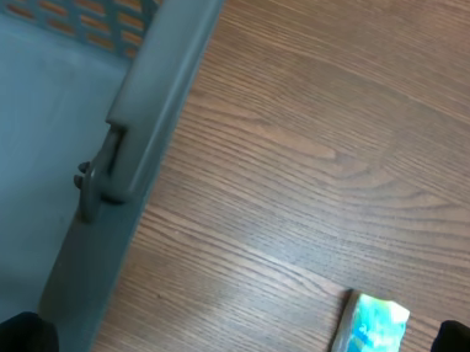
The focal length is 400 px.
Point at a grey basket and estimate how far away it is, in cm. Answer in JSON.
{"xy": [21, 72], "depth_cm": 37.9}
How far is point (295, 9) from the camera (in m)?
0.424
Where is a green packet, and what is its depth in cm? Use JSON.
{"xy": [370, 330], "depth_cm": 35.2}
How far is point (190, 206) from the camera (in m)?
0.382
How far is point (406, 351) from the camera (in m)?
0.387
